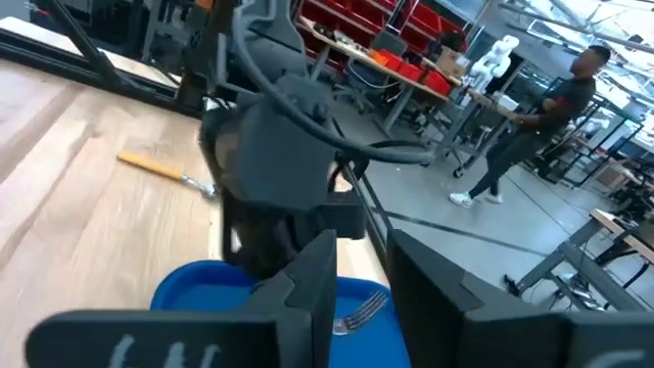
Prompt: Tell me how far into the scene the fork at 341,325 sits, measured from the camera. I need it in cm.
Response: around 43.6 cm

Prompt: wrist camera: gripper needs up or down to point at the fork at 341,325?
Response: down

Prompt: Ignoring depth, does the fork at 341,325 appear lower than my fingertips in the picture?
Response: yes

